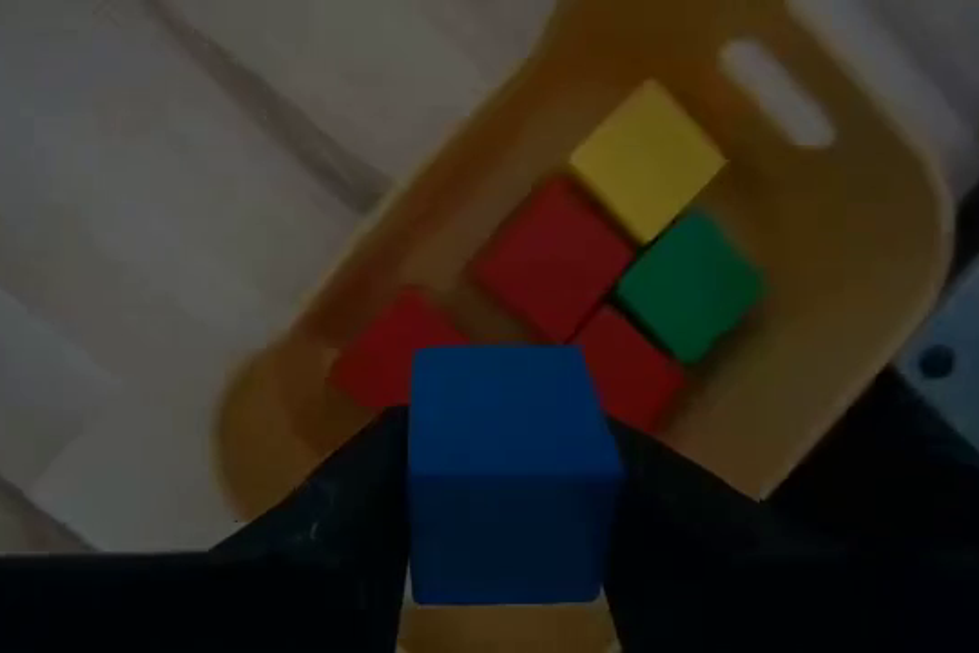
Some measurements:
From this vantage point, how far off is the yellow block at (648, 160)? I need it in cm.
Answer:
14.7 centimetres
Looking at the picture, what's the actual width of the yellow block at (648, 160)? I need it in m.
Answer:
0.029 metres
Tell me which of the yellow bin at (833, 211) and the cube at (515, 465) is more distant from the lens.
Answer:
The yellow bin
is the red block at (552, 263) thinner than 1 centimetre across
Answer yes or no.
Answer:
No
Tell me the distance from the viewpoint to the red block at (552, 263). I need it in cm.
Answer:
14.9 centimetres
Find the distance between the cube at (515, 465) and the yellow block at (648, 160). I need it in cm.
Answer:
9.9 centimetres
